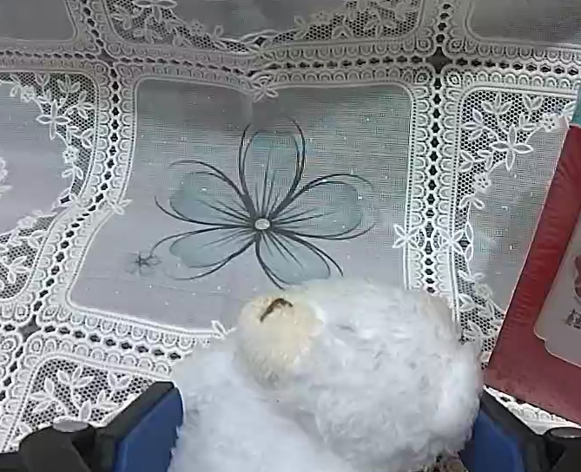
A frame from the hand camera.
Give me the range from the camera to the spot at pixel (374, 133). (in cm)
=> 20.6 centimeters, roughly.
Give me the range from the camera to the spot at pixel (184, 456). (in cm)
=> 11.1 centimeters, roughly.
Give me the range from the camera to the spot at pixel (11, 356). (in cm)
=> 16.0 centimeters, roughly.
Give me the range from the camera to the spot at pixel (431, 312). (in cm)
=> 11.6 centimeters, roughly.
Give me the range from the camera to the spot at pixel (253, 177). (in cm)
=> 21.2 centimeters, roughly.
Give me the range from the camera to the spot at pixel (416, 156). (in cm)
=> 20.5 centimeters, roughly.
